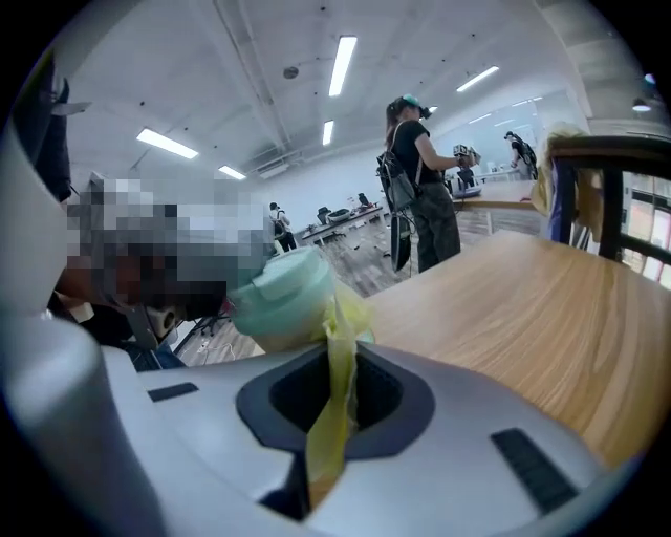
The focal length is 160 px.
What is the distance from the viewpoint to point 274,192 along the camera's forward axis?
14.989 ft

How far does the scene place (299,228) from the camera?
5.084 metres

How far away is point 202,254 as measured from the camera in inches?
3.38

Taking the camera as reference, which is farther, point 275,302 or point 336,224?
point 336,224

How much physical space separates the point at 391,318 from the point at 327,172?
5.258 m

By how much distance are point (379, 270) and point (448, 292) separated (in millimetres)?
1914

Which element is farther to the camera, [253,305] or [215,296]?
[215,296]

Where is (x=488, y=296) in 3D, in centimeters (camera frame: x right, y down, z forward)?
(26.0, 5.9, 21.9)

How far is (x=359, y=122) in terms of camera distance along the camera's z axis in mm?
3925

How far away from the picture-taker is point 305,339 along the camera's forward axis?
103mm

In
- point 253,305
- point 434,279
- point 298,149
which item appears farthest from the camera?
point 298,149

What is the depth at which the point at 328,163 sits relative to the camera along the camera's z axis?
176.27 inches

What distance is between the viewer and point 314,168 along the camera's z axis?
448.9 cm

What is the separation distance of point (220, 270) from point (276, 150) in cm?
532.6

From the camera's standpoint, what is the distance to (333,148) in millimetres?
4234

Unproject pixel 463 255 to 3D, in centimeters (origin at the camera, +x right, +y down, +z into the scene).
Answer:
(32.4, -2.1, 36.0)

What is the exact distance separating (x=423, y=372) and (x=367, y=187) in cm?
546.9

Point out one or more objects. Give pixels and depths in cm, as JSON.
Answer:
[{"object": "mint-green drink container", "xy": [278, 300], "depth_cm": 8.2}, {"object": "yellow cloth", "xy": [341, 369], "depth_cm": 8.5}]
